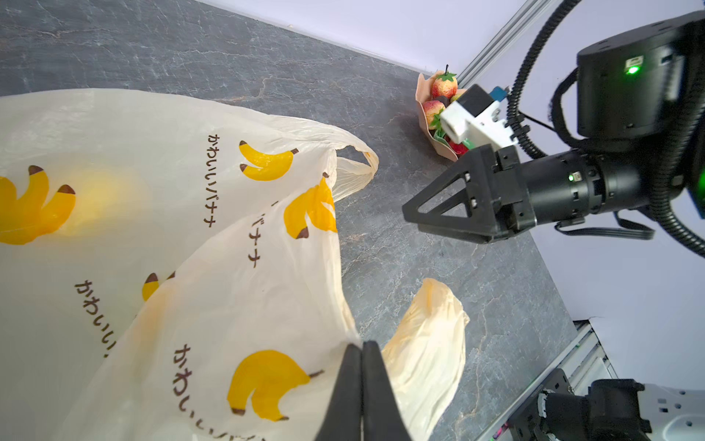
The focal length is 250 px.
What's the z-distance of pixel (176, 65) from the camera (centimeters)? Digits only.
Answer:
34.4
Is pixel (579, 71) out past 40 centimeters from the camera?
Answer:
No.
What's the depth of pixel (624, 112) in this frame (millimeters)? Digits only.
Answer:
169
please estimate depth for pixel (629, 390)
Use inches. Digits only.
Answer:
13.2
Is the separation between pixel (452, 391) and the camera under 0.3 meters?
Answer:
Yes.
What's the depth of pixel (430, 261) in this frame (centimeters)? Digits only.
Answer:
43.5
